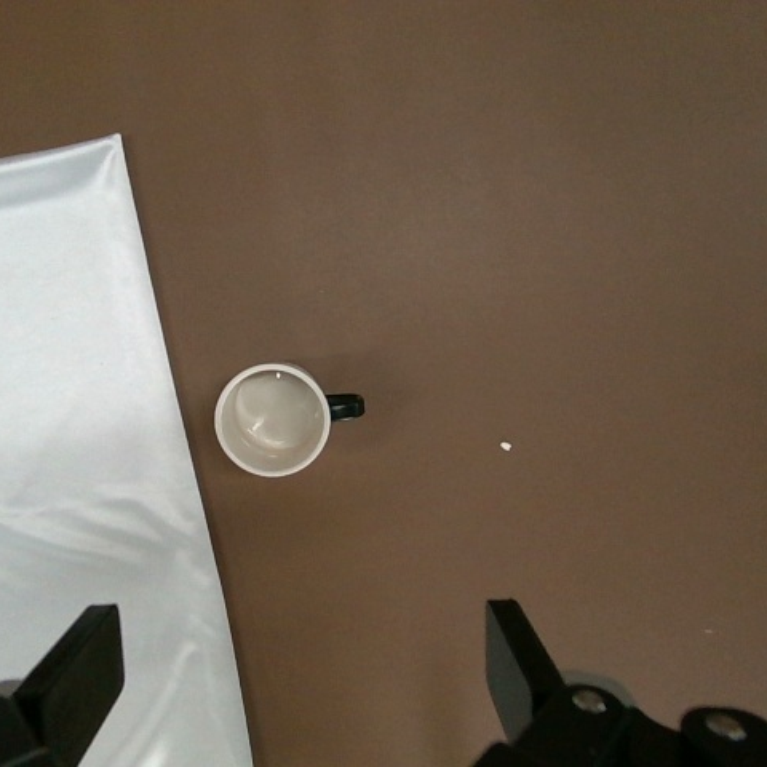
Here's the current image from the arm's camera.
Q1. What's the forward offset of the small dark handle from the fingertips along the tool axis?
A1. 14.9 inches

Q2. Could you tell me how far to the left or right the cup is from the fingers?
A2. Left by 2.2 inches

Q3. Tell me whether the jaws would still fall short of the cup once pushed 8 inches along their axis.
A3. Yes

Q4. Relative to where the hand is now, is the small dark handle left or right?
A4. Right

